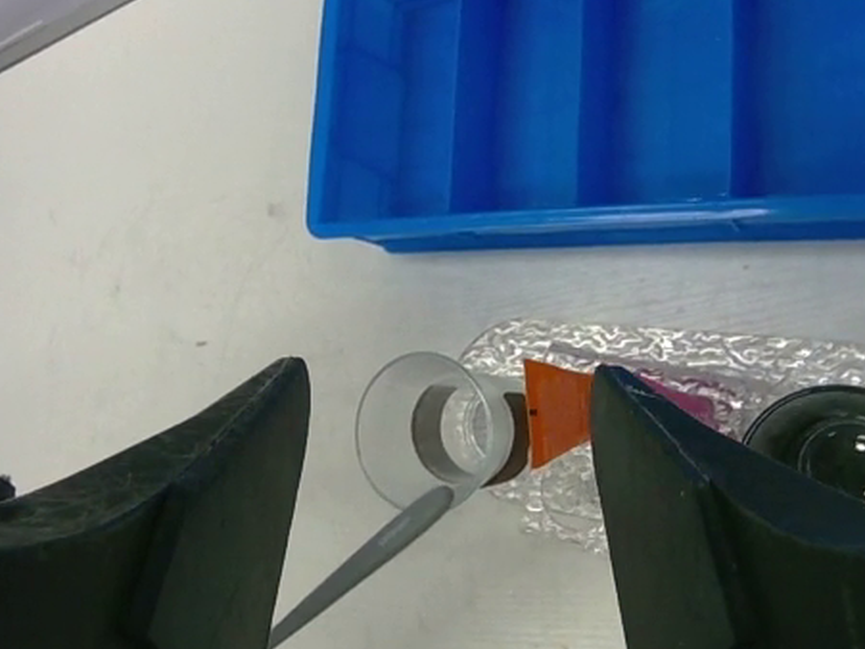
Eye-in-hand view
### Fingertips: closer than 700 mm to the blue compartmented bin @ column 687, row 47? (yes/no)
yes

